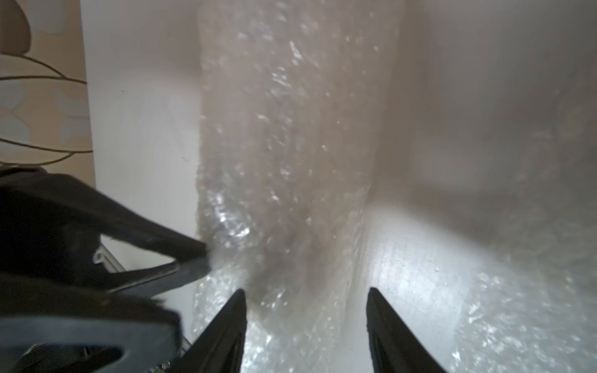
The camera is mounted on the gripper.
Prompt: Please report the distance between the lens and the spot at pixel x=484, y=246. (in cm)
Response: 11.2 cm.

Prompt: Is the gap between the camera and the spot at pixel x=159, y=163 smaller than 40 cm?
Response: Yes.

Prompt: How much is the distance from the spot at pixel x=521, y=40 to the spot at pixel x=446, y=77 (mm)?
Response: 30 mm.

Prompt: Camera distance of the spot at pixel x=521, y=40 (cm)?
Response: 9.5 cm.

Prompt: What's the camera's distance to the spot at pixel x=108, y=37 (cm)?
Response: 31.0 cm.

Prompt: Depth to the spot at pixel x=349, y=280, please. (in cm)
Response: 15.4 cm.

